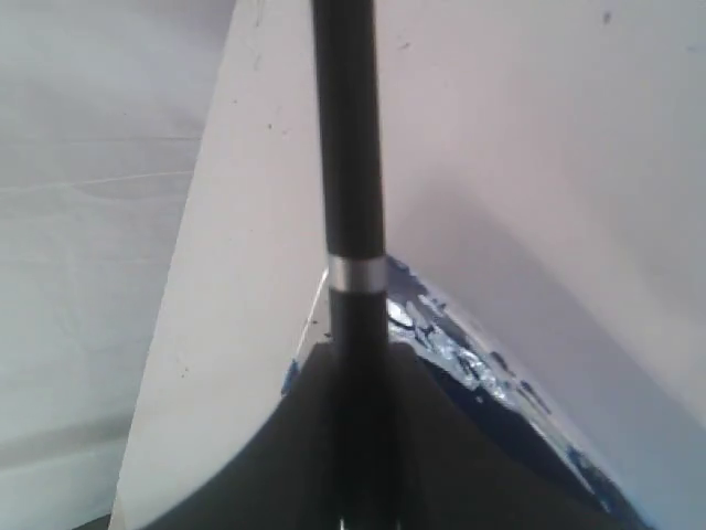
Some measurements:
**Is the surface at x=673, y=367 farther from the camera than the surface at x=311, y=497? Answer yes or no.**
Yes.

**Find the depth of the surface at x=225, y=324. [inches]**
15.1

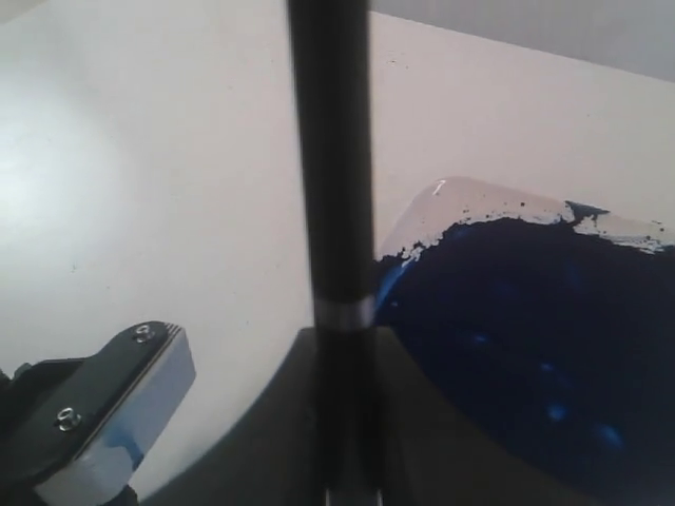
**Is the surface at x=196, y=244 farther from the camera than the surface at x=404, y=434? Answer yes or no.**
Yes.

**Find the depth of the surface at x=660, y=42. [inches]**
20.3

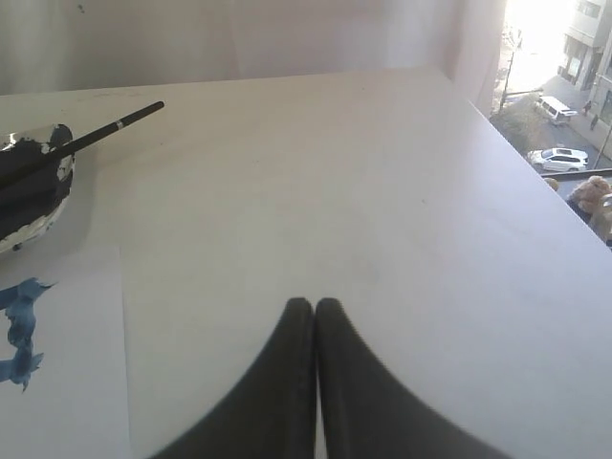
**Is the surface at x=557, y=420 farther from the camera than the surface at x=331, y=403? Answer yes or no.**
Yes.

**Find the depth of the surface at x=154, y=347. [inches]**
12.2

